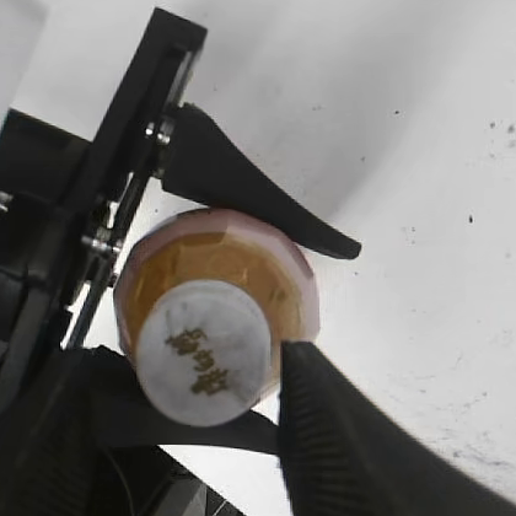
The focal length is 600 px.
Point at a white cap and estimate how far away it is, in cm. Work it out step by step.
Position in the image: (203, 348)
Edges: (203, 280), (203, 425)
Span in pixels = 425 − 280 = 145 px
Actual span ≈ 3.0 cm
Distance from the camera = focal length × actual span / span in pixels = 600 × 3.0 / 145 = 12.4 cm
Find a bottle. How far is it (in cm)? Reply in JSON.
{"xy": [216, 286], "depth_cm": 12.6}
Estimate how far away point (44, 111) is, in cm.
34.7
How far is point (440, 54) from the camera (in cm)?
31.7
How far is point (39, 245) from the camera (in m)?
0.151
